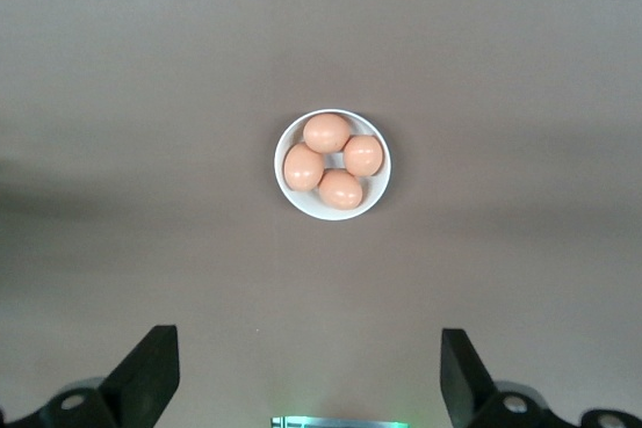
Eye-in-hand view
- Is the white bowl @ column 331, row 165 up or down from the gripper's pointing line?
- Up.
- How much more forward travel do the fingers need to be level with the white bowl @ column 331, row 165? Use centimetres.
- 33 centimetres.
